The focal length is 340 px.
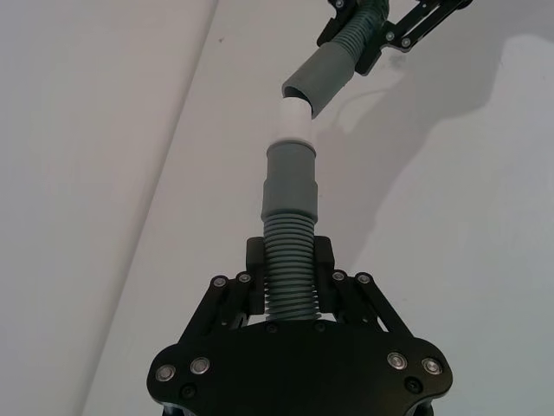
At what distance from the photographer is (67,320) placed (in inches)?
12.18

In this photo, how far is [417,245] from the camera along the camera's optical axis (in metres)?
0.256

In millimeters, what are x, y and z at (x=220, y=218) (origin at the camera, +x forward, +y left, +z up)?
(322, 53, -9)

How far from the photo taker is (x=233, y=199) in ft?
1.079

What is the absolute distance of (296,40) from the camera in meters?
0.428

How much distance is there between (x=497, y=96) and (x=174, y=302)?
336mm

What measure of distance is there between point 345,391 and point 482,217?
0.740ft

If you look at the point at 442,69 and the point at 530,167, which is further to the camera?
the point at 442,69

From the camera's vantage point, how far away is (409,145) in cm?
30.2

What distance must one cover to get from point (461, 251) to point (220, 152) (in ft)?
0.812

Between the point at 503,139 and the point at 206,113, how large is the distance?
30.5 cm

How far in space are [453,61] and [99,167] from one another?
38.3 centimetres

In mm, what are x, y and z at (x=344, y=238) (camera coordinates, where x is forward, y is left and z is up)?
(276, -56, -24)

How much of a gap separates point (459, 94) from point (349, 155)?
11.7 cm

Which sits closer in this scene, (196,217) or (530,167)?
(530,167)

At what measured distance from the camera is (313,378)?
8.2cm

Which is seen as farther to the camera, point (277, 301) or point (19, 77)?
point (19, 77)

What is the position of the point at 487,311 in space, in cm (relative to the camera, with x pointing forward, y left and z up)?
(22.2, -13.9, -6.7)

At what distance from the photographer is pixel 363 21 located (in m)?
0.181

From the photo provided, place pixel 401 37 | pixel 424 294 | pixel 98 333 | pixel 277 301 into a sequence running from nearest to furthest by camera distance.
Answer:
pixel 277 301 < pixel 401 37 < pixel 424 294 < pixel 98 333

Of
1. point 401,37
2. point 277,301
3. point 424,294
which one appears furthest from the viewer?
point 424,294

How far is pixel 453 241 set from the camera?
0.251 meters

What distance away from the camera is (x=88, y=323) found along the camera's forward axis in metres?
0.309
